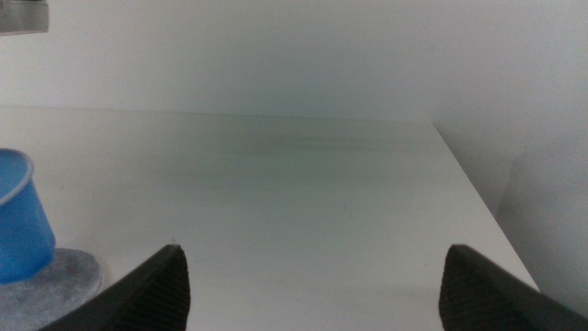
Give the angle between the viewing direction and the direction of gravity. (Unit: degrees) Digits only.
62

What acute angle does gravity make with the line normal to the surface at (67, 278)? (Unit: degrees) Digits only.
3

